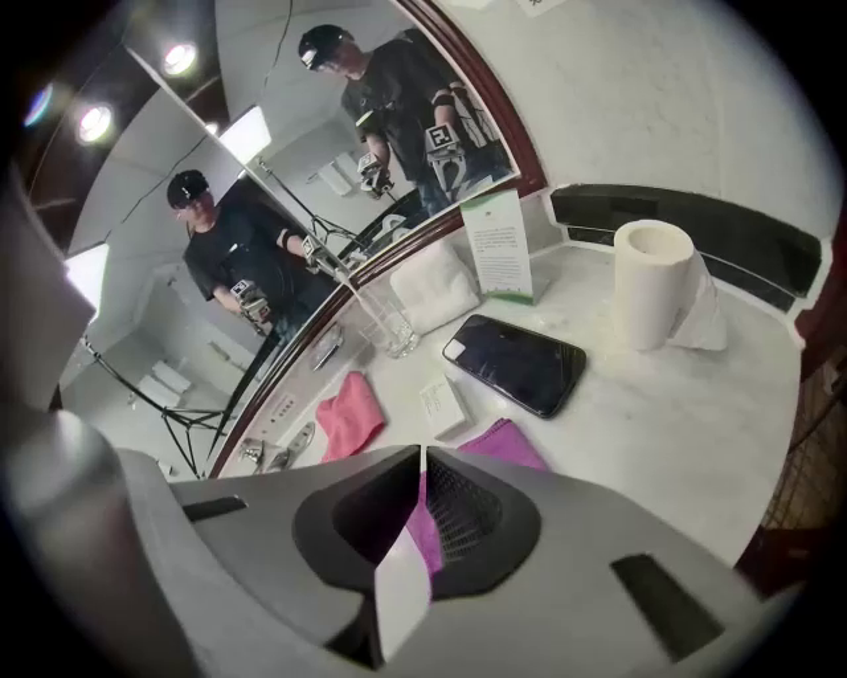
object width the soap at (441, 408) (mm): 45
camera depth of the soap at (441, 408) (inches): 8.5
